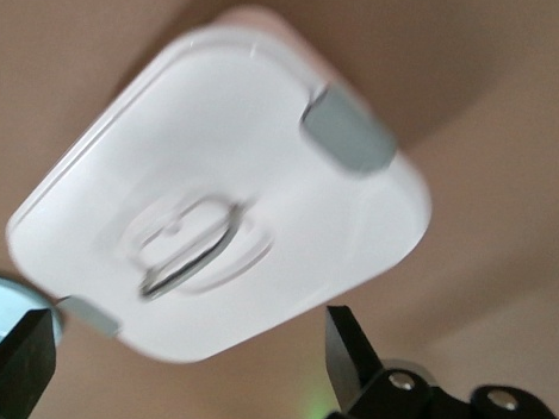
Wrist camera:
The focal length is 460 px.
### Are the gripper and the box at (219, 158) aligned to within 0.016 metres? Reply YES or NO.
NO

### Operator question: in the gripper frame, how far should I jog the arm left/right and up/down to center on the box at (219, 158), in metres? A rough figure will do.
right 0.01 and up 0.03

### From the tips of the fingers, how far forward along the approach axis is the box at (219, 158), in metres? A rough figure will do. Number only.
0.16

